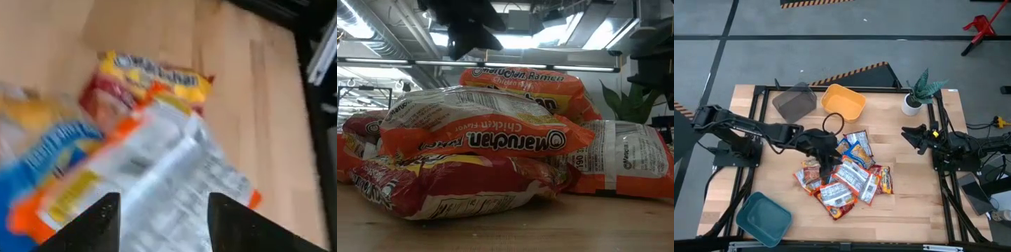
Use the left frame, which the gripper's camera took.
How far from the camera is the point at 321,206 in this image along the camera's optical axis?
1.344ft

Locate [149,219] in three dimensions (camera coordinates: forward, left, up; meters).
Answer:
(0.176, 0.011, -0.051)

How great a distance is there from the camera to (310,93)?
1.705 feet

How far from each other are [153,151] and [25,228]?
92 mm

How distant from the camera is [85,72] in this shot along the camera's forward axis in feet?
1.176

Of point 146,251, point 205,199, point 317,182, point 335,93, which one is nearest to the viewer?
point 146,251

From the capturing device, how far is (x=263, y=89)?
18.88 inches

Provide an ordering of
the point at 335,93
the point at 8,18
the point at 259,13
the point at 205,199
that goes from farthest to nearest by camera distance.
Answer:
1. the point at 335,93
2. the point at 259,13
3. the point at 8,18
4. the point at 205,199

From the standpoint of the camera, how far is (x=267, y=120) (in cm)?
44.9

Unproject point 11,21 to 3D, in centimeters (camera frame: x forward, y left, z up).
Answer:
(35.2, 17.2, 11.6)

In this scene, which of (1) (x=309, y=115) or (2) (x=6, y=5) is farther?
(1) (x=309, y=115)

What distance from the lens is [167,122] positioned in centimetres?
25.6

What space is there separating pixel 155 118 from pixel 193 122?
0.034 metres

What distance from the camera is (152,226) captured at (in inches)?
6.86

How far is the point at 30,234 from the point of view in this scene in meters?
0.176

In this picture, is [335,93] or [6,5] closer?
[6,5]

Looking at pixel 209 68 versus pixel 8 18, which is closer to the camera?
pixel 8 18

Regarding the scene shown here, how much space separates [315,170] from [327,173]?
1.4cm

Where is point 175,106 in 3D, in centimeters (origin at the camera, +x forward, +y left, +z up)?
(28.1, -0.5, 1.6)

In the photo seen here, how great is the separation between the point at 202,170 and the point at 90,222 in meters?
0.148

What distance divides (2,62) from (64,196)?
20.9 cm

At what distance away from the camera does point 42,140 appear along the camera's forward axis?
0.707 ft

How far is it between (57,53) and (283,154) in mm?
298
